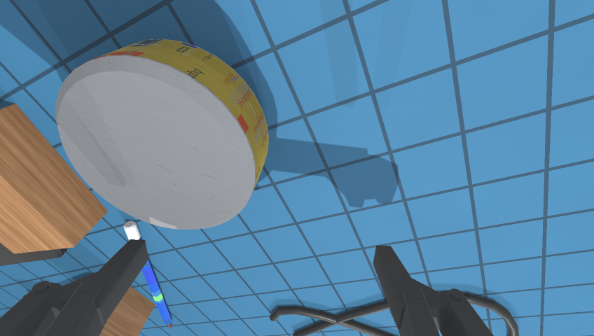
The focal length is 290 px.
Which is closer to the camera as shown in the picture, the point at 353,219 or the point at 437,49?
the point at 437,49

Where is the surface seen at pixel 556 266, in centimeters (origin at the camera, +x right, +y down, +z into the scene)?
(15.3, 5.8, 17.0)

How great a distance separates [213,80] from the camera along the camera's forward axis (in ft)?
0.354

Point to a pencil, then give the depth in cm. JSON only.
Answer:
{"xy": [150, 276], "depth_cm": 22.5}

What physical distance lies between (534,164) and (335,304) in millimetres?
162

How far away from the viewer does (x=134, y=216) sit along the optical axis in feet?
0.460

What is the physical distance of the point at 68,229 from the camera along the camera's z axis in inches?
6.69

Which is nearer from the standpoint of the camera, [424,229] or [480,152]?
[480,152]

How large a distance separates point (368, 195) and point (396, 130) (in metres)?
0.041

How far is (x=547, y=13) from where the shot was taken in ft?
0.332

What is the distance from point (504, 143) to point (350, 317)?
16.4 cm

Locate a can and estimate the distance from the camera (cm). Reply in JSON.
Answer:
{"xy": [164, 133], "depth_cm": 11.0}

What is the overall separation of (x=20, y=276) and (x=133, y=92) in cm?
28.8

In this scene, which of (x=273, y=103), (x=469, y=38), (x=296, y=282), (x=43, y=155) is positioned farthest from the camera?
(x=296, y=282)

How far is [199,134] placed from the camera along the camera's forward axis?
108mm

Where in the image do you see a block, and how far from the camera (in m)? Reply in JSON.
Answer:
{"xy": [39, 191], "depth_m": 0.158}

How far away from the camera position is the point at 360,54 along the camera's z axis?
11.7 centimetres

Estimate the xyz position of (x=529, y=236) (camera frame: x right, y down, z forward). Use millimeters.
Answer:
(129, 38, 160)

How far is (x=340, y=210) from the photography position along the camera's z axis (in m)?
0.167

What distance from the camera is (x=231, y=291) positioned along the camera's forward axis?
0.767ft
